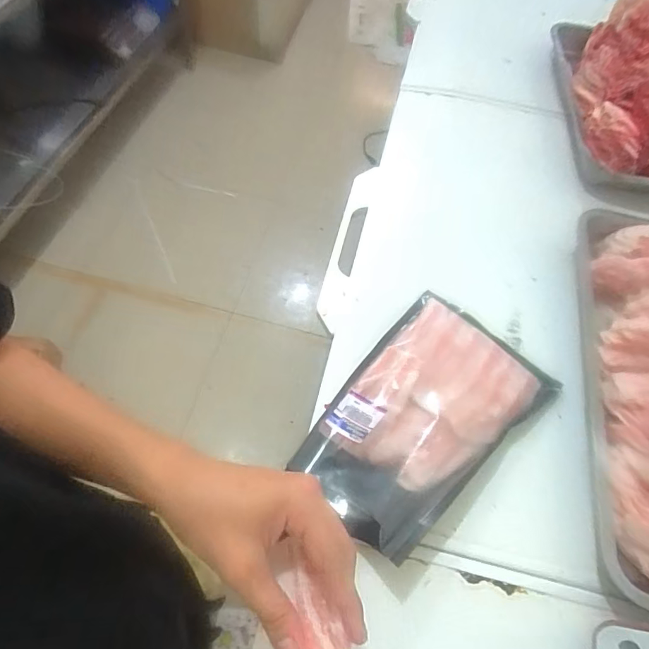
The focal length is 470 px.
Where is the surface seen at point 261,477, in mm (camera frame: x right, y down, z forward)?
(-42, 101, 311)

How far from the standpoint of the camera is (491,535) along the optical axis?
0.480 meters

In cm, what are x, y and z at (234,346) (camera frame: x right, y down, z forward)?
(-33.8, 8.4, 177.1)

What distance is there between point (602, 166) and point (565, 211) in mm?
203

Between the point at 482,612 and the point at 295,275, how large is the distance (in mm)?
1534

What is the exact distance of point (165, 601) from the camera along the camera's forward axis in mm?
383

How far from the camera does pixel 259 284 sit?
1.930m

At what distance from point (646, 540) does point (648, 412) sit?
0.433 feet

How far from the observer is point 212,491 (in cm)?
30.3

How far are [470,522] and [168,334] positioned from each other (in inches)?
58.46

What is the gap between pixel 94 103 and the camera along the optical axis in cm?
191.2

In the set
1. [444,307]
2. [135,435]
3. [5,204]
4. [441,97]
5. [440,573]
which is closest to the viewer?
[135,435]

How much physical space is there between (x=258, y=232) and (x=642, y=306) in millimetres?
1721

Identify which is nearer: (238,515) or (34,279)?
(238,515)

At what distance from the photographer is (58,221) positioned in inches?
70.44

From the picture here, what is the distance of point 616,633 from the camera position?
1.329 feet

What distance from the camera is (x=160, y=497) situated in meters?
0.310

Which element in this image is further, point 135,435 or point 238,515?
point 135,435

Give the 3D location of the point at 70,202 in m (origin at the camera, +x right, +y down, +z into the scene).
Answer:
(-0.966, -0.465, 1.790)

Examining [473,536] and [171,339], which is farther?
[171,339]

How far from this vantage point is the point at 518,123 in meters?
0.880

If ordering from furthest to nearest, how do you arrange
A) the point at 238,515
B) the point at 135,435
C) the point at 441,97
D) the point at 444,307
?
the point at 441,97
the point at 444,307
the point at 135,435
the point at 238,515

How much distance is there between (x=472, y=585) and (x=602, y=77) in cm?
78.8
